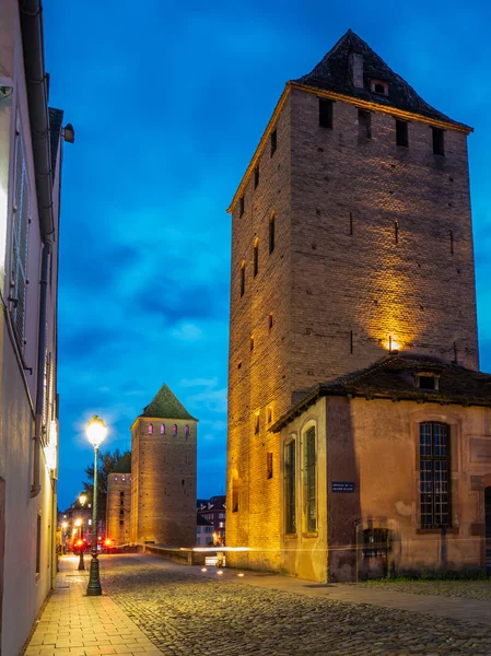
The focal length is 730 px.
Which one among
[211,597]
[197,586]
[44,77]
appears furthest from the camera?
[197,586]

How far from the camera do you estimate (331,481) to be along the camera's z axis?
62.5 feet

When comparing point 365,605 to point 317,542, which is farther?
point 317,542

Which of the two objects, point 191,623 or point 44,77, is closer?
point 44,77

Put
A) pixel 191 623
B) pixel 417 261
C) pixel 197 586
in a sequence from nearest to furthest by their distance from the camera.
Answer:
pixel 191 623, pixel 197 586, pixel 417 261

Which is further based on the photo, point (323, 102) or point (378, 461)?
point (323, 102)

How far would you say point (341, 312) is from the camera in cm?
2608

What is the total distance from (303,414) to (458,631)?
12907 mm

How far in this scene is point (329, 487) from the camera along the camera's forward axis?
19.0m

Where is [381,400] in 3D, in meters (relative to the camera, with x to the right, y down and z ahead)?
(3.69, 1.98, 19.84)

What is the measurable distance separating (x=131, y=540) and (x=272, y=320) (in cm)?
5356

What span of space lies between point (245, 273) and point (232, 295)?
8.26 ft

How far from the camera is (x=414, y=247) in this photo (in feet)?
91.7

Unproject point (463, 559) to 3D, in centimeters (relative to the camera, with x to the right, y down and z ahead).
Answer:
(590, 627, 1978)

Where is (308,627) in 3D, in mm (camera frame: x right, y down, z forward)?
(886, 4176, 10188)

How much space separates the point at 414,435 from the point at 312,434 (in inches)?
114

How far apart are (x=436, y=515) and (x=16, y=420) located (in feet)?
51.0

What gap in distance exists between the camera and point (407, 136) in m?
29.2

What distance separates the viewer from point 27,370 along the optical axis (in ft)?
27.8

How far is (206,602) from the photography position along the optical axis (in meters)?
14.4

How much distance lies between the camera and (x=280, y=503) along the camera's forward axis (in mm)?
24188

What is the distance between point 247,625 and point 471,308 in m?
20.4

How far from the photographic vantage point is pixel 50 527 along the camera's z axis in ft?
60.3
